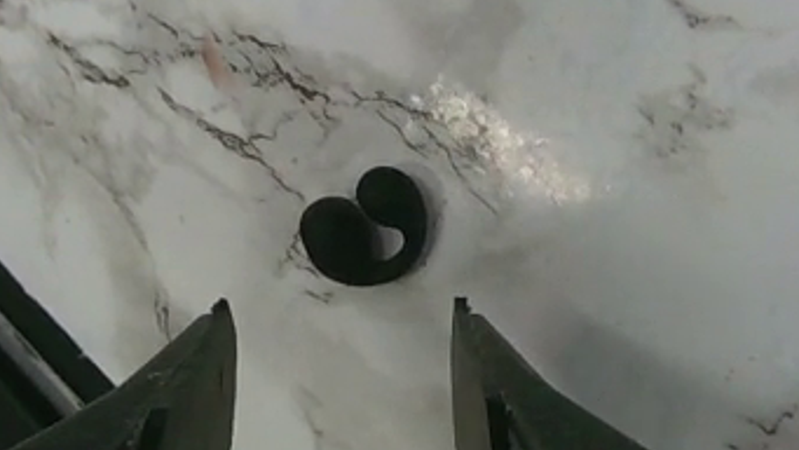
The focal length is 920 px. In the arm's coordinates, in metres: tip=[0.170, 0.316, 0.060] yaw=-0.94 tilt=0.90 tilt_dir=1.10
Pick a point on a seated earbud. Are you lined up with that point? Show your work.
Seated earbud: at (338, 226)
Spot straight below the gripper: (462, 293)
Error right in the image: about -0.024 m
Error up in the image: about 0.014 m
Image right, in the arm's axes = (cos(yaw), sin(yaw)) = (cos(-0.94), sin(-0.94)) = (0.590, -0.808)
Image up, in the arm's axes = (-sin(yaw), cos(yaw)) = (0.808, 0.590)
Move = error right * image right + error up * image up = -0.024 * (0.590, -0.808) + 0.014 * (0.808, 0.590) = (-0.003, 0.028) m
Target = tip + move = (0.170, 0.316) + (-0.003, 0.028) = (0.167, 0.344) m
Length of the move = sqrt((-0.003)^2 + 0.028^2) = 0.028 m
Lined up (within 0.02 m)? 0.028 >= 0.02, so no
